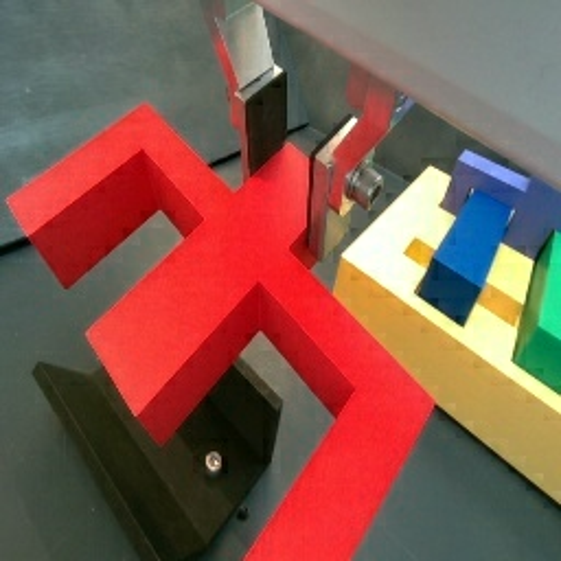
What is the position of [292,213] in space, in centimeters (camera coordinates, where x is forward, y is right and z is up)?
(13.4, 0.7, 2.0)

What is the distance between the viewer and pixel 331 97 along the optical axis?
561mm

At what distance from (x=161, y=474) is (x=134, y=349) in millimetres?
117

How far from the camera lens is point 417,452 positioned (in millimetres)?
242

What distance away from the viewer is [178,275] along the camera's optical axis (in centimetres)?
12.1

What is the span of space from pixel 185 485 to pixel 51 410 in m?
0.10

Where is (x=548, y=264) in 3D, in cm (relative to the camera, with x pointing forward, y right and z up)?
(26.7, 21.7, 0.9)

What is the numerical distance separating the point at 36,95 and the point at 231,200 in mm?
311

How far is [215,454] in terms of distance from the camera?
20.6 cm

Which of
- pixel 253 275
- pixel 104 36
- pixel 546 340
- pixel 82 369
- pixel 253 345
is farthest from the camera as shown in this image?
pixel 104 36

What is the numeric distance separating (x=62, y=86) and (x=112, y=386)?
0.848 ft

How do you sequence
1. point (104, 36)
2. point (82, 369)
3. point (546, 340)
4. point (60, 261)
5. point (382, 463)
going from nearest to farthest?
1. point (382, 463)
2. point (60, 261)
3. point (546, 340)
4. point (82, 369)
5. point (104, 36)

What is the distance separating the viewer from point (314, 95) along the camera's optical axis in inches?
22.82

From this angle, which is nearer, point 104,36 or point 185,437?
point 185,437

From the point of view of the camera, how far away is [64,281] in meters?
0.15

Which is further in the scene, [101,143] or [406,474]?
[406,474]

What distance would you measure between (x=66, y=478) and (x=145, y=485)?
5.4 centimetres

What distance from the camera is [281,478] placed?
0.22 meters

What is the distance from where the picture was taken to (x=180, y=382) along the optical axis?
11.2 centimetres

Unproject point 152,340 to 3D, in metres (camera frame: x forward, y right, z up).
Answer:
(0.111, -0.040, -0.015)

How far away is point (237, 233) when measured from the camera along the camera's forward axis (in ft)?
0.43

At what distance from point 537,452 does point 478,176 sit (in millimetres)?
193

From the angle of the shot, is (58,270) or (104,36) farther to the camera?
(104,36)
